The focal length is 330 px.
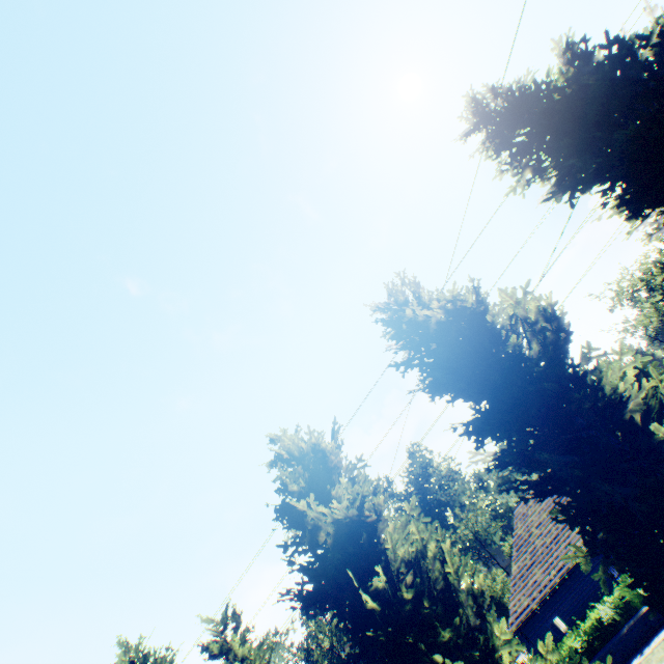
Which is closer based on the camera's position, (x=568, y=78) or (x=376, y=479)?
(x=568, y=78)

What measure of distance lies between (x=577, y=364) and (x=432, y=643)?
5.63 meters

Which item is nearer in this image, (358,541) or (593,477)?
(593,477)

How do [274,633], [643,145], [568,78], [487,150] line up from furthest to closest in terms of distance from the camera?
[274,633] → [487,150] → [568,78] → [643,145]

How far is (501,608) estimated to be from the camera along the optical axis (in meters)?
43.7

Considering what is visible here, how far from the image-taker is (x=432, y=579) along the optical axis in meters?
7.07

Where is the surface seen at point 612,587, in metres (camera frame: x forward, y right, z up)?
(19.19, 16.22, -14.78)

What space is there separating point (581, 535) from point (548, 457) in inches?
78.5

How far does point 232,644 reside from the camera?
970 centimetres

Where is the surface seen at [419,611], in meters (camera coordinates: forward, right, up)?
(6.77, 1.79, -5.70)

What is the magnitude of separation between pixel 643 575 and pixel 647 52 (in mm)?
8487

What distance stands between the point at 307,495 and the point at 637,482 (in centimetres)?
682

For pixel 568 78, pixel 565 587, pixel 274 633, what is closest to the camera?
pixel 568 78

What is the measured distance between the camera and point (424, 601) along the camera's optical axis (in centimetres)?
657

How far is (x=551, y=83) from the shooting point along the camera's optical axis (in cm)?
705

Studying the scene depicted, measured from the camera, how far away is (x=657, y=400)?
5.29m

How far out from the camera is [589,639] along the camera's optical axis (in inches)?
690

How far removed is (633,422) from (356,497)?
5690 millimetres

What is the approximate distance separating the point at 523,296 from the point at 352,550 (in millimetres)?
6559

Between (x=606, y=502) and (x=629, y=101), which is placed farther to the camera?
(x=629, y=101)

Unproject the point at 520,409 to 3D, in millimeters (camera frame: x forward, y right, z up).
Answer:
(5824, 3303, -1356)

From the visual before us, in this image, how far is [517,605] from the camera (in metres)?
22.0

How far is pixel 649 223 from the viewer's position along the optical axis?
757 cm
